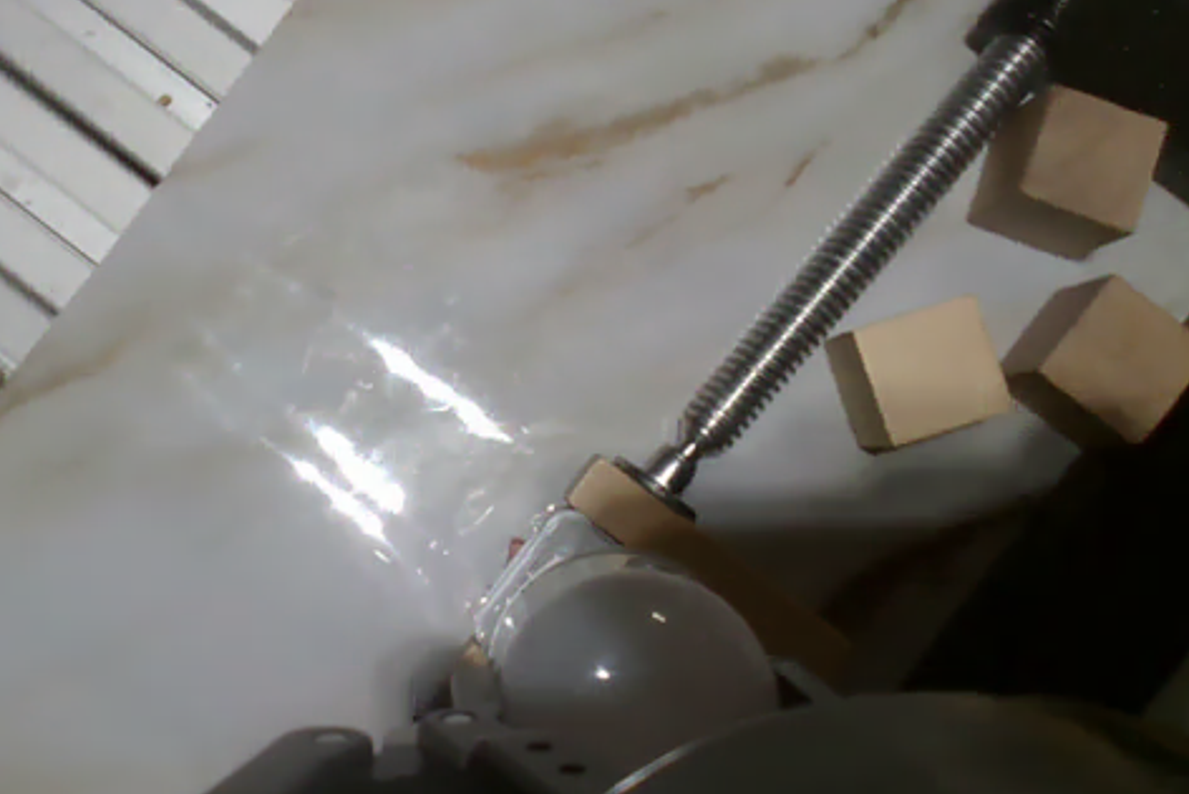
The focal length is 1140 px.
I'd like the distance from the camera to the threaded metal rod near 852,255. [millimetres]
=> I'd estimate 287mm.
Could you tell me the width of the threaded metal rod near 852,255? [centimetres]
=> Somewhere near 1.6cm.
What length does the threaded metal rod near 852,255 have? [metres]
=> Looks like 0.145m.
